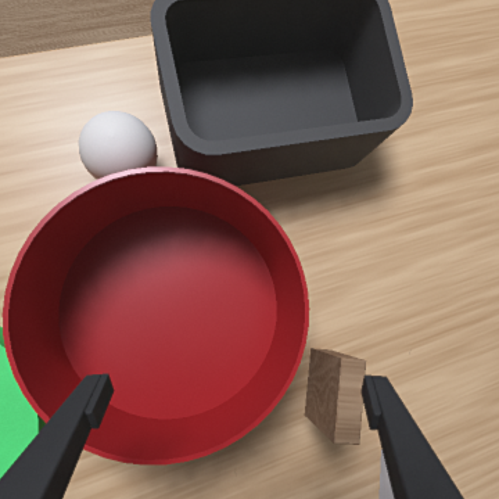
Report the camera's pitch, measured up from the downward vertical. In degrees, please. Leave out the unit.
12
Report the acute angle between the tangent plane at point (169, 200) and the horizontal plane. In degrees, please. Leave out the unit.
88
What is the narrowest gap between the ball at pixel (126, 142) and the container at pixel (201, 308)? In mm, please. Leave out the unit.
7
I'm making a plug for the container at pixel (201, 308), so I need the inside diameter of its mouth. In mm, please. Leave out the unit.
124
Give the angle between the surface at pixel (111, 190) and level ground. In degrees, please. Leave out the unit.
90
